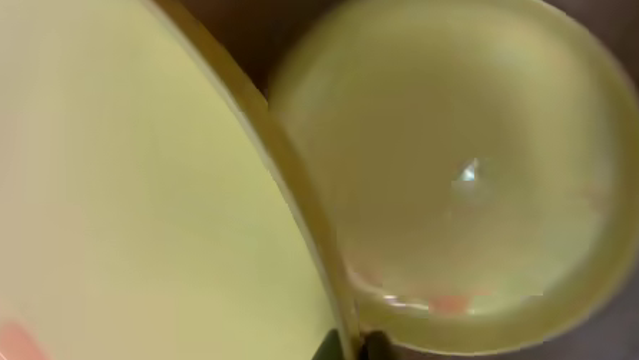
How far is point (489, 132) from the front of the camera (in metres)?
0.23

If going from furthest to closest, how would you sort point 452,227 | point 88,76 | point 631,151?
point 452,227, point 631,151, point 88,76

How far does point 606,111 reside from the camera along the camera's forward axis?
0.21m

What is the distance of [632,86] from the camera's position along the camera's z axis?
0.20 metres

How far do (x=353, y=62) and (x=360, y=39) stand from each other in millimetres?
12

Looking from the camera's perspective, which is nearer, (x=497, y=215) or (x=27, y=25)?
(x=27, y=25)

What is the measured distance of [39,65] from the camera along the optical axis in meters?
0.12

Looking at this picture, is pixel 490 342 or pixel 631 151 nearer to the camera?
pixel 631 151

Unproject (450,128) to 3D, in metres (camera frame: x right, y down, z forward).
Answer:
(0.068, -0.027, 0.237)

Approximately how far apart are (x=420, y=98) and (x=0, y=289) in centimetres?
19.0

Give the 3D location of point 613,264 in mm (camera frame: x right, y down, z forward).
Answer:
(148, 42, 221)

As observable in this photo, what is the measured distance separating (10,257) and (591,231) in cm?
23.8

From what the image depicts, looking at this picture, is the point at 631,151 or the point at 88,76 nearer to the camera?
the point at 88,76

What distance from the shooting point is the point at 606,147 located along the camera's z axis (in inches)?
8.32

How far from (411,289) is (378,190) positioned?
0.200 feet

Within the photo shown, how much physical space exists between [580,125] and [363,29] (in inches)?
4.64

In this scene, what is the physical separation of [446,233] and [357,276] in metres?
0.06

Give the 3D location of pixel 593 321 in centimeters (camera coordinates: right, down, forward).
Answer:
(14.4, 7.5, 23.2)

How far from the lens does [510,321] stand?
0.25 meters

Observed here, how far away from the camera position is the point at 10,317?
5.49 inches

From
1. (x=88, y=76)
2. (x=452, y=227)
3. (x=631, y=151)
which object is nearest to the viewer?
(x=88, y=76)

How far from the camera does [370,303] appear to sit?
0.27 metres

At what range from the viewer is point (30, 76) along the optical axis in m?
0.12
